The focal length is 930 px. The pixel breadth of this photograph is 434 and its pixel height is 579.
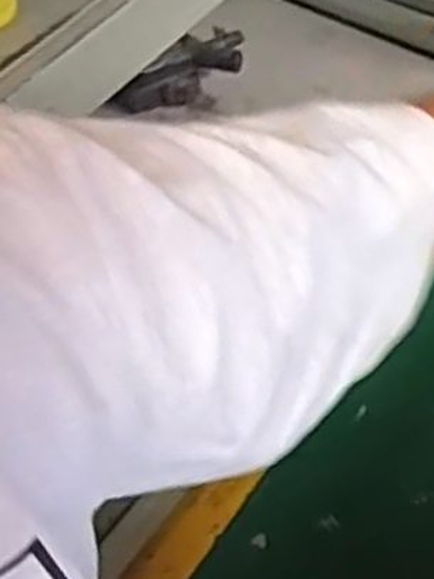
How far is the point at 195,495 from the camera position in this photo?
1.167 m

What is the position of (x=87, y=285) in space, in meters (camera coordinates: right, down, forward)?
(-0.030, -0.001, 0.222)

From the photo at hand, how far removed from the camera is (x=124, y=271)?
0.749 ft

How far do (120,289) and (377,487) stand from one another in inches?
39.27

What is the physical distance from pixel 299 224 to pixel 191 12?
45.3 cm

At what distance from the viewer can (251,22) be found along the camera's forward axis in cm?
147.6

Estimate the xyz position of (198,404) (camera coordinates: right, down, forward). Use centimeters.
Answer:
(-0.5, 3.2, 25.7)

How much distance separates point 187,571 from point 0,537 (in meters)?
0.979

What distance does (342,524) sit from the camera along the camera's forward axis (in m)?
1.165

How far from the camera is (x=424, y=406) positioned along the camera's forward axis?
1183 millimetres

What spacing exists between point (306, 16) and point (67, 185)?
1357 millimetres

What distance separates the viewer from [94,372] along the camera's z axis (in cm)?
22.8

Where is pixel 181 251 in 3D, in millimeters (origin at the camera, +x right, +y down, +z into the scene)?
(-9, -10, 239)

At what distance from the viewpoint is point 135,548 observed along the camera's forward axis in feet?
3.643

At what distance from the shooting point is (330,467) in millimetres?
1176

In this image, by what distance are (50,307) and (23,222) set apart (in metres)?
0.020

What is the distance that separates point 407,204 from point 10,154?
0.161 metres

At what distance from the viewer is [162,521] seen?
1128 mm
